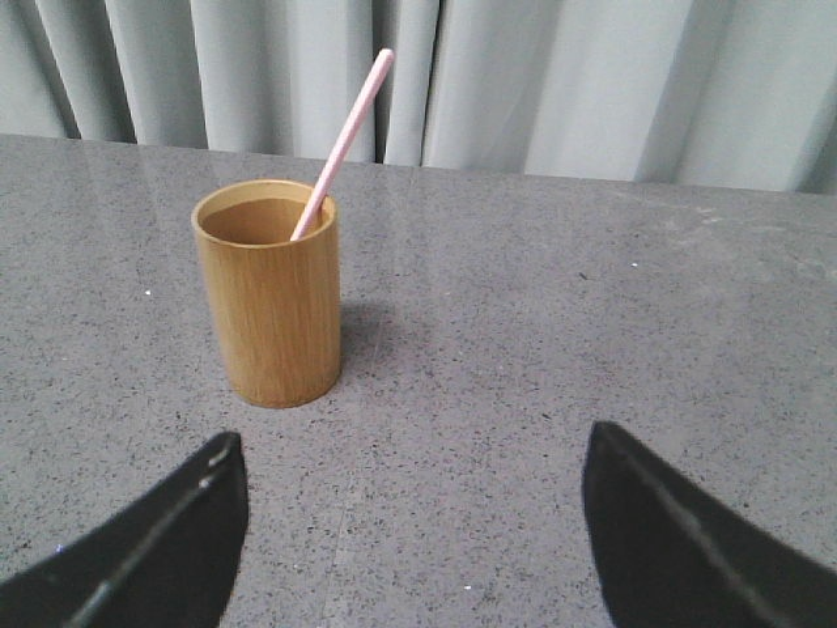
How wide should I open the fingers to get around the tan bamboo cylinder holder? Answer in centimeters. roughly 8 centimeters
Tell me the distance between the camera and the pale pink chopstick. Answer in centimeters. roughly 38 centimeters
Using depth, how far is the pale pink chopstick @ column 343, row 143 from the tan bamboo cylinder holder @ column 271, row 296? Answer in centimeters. roughly 10 centimeters
